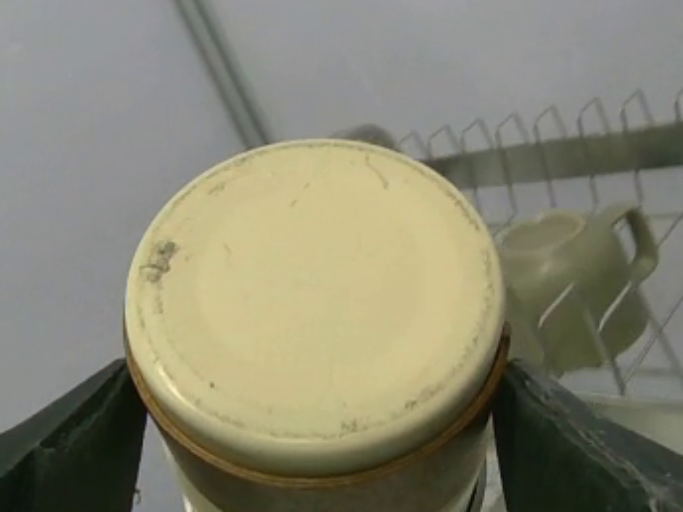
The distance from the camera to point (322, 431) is 11.0 centimetres.
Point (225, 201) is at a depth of 13.7 centimetres.
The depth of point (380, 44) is 77.4 centimetres.
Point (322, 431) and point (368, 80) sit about 73.0 centimetres from each other.
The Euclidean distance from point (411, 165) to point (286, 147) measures 2.3 centimetres.
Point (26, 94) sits 80.1 centimetres from the camera.
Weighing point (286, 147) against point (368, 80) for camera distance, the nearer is point (286, 147).
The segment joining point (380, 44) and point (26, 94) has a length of 36.7 centimetres.
